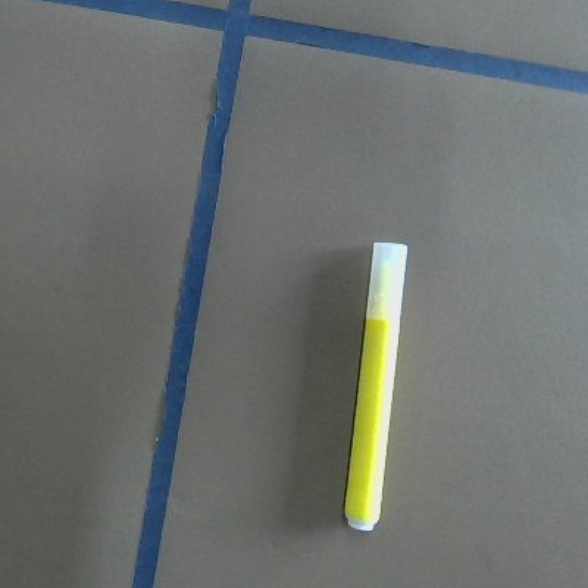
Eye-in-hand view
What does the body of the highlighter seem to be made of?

Plastic

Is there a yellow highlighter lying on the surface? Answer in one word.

Yes

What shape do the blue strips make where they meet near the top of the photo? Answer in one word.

Cross

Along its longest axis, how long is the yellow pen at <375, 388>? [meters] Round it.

Approximately 0.13 meters.

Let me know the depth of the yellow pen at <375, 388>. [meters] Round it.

Approximately 0.32 meters.

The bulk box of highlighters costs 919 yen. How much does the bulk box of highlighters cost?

919 yen

